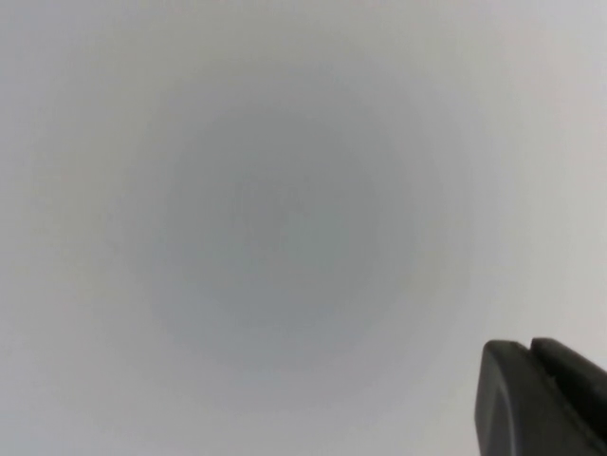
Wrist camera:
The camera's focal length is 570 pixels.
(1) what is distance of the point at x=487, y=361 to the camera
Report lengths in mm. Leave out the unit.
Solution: 108
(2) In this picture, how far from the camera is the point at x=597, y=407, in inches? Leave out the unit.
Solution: 3.4
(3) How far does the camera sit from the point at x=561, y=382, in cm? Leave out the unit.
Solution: 9.3
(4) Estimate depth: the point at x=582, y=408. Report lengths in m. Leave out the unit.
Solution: 0.088
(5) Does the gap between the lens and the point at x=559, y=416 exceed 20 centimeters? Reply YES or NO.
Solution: NO
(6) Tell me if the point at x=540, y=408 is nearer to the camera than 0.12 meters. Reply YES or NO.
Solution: YES
